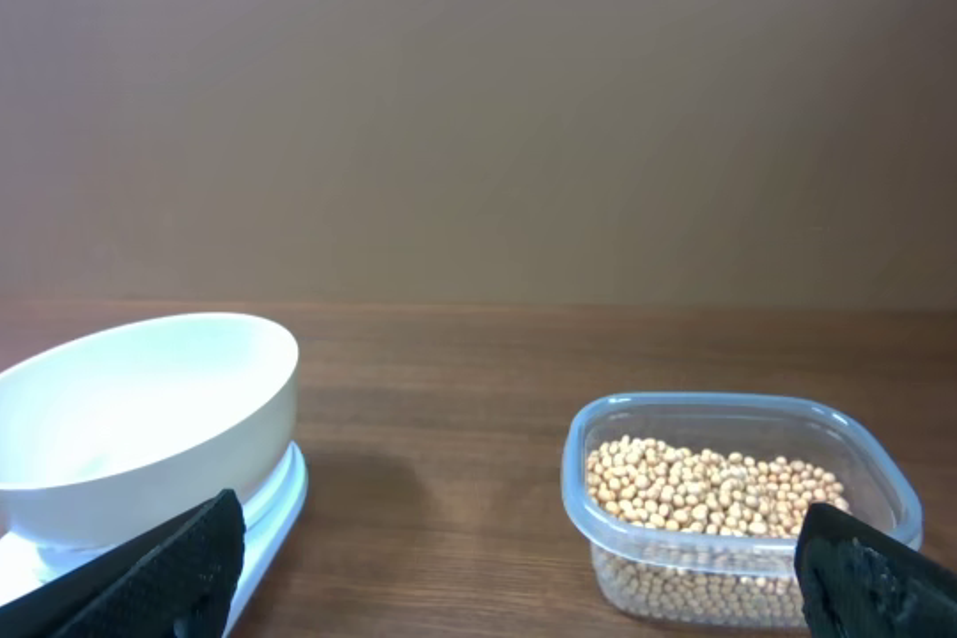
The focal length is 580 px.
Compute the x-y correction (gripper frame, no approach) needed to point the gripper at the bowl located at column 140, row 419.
24 cm left / 14 cm down
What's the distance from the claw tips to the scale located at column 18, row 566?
35 cm
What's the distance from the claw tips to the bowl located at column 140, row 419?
36 cm
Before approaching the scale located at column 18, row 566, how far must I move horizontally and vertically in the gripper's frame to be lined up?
27 cm left / 17 cm down
